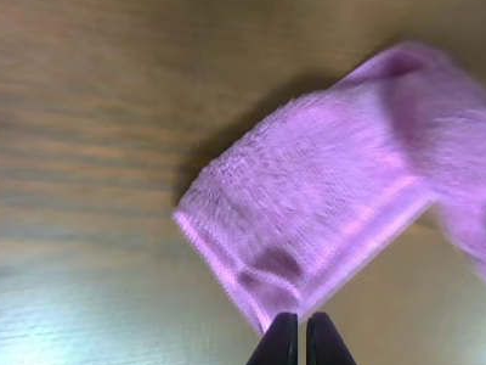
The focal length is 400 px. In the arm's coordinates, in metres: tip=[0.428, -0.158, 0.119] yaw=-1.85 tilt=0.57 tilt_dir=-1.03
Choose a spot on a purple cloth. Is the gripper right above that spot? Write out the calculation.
Purple cloth: at (400, 141)
Going straight down, the gripper lands at: (204, 243)
Gap right in the picture ≈ 0.115 m
Gap up in the picture ≈ 0.057 m
Picture right, in the arm's axes = (cos(yaw), sin(yaw)) = (cos(-1.85), sin(-1.85)) = (-0.276, -0.961)
Picture up, in the arm's axes = (-sin(yaw), cos(yaw)) = (0.961, -0.276)
Move = gap right × picture right + gap up × picture up = 0.115 × (-0.276, -0.961) + 0.057 × (0.961, -0.276) = (0.023, -0.126) m
New position = tip + move = (0.428, -0.158) + (0.023, -0.126) = (0.451, -0.284) m
Length of the move = √(0.023² + (-0.126)²) = 0.128 m
Lined up (within 0.02 m)? 0.128 ≥ 0.02, so no
